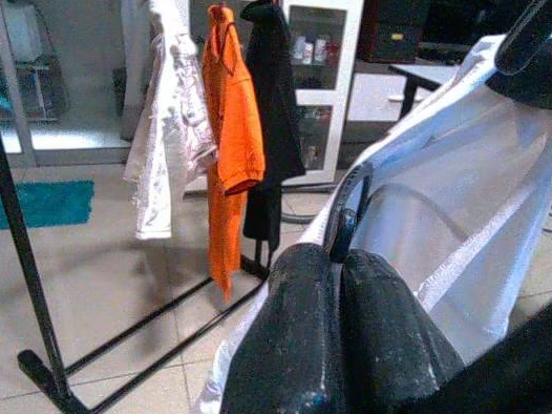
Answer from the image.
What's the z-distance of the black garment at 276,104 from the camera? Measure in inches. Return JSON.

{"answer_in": 38.1}

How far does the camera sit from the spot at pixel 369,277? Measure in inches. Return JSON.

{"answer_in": 3.1}

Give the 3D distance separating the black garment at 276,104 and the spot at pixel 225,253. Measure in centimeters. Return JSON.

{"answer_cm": 38.2}

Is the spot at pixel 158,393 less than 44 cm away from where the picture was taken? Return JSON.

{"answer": false}

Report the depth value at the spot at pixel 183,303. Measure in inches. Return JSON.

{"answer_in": 48.3}

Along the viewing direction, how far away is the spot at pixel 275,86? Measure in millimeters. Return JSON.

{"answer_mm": 959}

